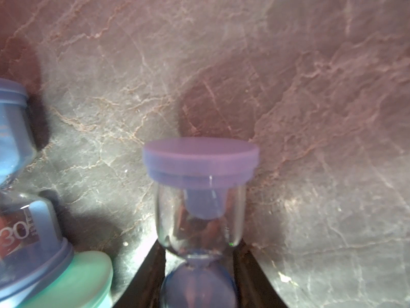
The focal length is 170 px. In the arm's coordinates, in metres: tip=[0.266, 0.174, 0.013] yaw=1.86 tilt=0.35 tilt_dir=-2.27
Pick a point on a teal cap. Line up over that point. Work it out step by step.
Teal cap: at (82, 277)
Where the gripper would land: (199, 243)
Offset right in the picture ~ -0.061 m
Offset up in the picture ~ -0.014 m
Picture right, in the arm's axes = (cos(yaw), sin(yaw)) = (cos(1.86), sin(1.86)) = (-0.285, 0.958)
Picture up, in the arm's axes = (-sin(yaw), cos(yaw)) = (-0.958, -0.285)
Move = offset right * picture right + offset up * picture up = -0.061 * (-0.285, 0.958) + (-0.014) * (-0.958, -0.285) = (0.031, -0.054) m
Goal = tip + move = (0.266, 0.174) + (0.031, -0.054) = (0.297, 0.120) m
Distance to move = sqrt(0.031**2 + (-0.054)**2) = 0.062 m
Lined up already (within 0.02 m)? 0.062 >= 0.02, so no
